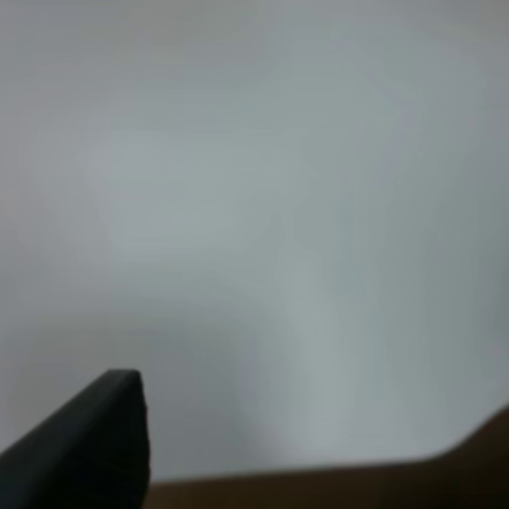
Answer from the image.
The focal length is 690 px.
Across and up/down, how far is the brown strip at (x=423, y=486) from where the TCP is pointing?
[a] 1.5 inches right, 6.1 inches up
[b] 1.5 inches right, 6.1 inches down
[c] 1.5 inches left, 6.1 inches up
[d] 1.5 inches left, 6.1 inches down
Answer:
b
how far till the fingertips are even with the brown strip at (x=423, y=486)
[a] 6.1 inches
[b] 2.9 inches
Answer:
a
